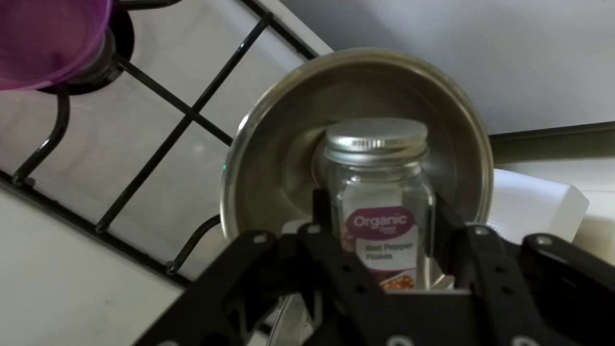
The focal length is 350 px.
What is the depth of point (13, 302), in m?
0.249
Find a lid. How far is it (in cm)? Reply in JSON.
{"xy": [376, 136], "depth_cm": 13.5}
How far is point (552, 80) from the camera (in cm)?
35.9
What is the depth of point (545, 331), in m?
0.073
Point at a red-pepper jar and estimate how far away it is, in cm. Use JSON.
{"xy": [376, 192], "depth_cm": 13.8}
